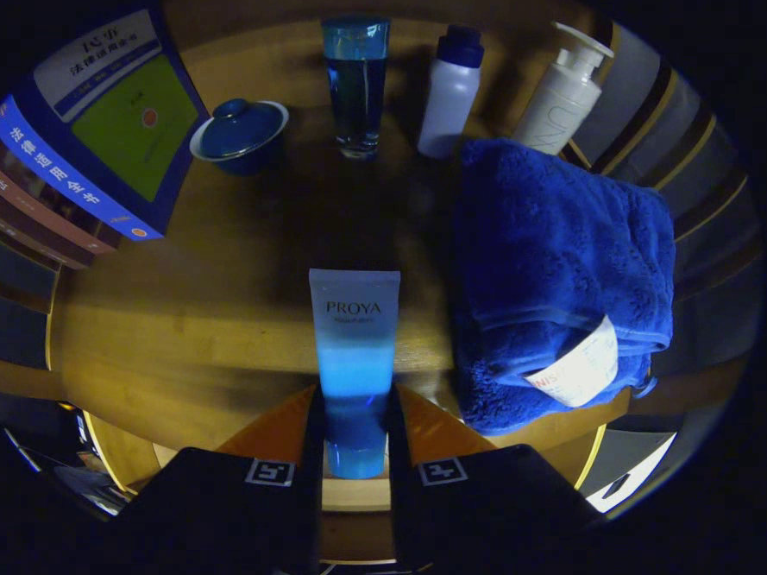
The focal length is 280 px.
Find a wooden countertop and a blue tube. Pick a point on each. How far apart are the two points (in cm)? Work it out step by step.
Wooden countertop: at (205, 319), depth ≈ 17.1 cm
Blue tube: at (354, 344), depth ≈ 11.1 cm
Difference in the image plane ≈ 10.2 cm
Depth difference = 17.1 − 11.1 = 6.0 cm
Straight-line distance = √(difference in the image plane² + depth difference²) = √(10.2² + 6.0²) = 11.8 cm
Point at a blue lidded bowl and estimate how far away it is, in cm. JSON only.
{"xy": [239, 133], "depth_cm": 16.2}
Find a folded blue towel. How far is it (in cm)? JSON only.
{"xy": [559, 275], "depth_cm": 10.1}
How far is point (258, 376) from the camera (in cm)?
15.8
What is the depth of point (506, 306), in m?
0.100
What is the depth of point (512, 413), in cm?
10.8
